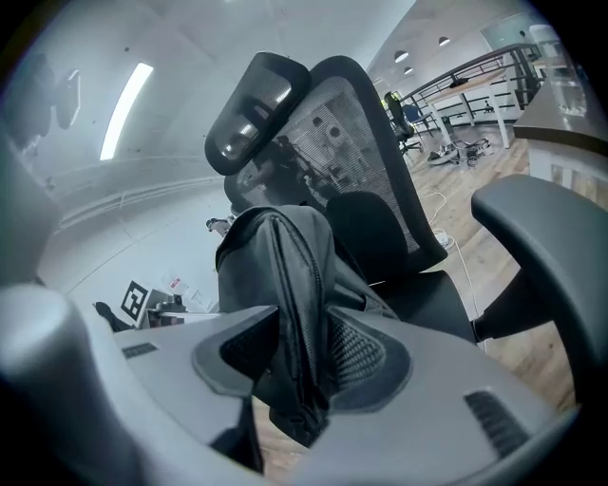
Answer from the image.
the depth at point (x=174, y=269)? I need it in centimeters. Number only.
205.1
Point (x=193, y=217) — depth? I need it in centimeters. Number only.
308.2
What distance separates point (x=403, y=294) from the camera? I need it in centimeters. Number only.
34.2
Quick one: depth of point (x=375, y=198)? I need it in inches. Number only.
11.0
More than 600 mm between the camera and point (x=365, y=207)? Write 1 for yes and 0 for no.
0
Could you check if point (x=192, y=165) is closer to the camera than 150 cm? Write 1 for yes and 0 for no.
0
